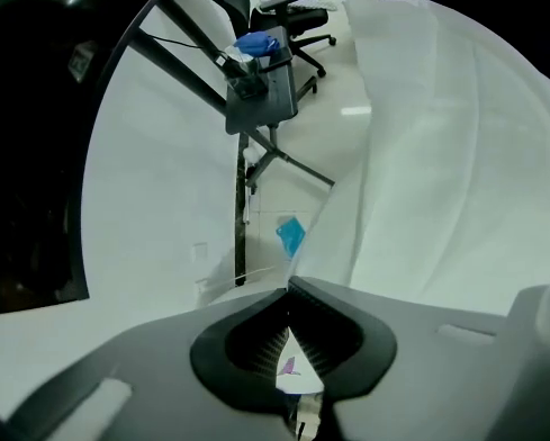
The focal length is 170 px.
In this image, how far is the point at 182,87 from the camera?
0.60m

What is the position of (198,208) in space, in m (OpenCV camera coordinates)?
(-0.375, -0.052, 0.799)

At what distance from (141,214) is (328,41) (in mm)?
1667

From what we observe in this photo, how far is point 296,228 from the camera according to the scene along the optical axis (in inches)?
39.39

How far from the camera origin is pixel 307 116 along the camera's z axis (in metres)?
0.97

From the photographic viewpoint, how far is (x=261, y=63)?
1.430 ft

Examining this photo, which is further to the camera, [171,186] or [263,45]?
[171,186]

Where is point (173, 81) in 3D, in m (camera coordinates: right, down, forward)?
(-0.473, -0.606, 0.555)

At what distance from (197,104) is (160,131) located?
27.7 centimetres

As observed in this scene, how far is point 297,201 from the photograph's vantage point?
3.377 ft

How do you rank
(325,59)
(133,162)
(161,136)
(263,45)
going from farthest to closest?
1. (325,59)
2. (161,136)
3. (133,162)
4. (263,45)

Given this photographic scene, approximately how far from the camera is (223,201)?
96.0 cm

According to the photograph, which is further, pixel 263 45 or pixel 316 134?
pixel 316 134

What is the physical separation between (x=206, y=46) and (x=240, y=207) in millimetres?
874

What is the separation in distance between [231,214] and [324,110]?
89.7cm

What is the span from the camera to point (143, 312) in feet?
1.73

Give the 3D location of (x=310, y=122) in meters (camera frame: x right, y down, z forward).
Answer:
(0.230, -0.635, 0.968)

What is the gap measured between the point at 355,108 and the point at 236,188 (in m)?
0.92

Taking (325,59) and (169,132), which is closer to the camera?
(169,132)

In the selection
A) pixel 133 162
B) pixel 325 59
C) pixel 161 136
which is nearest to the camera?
pixel 133 162

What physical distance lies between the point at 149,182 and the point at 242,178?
59.6 centimetres

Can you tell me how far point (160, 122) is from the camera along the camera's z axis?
55.5cm

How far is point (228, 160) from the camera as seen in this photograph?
38.66 inches
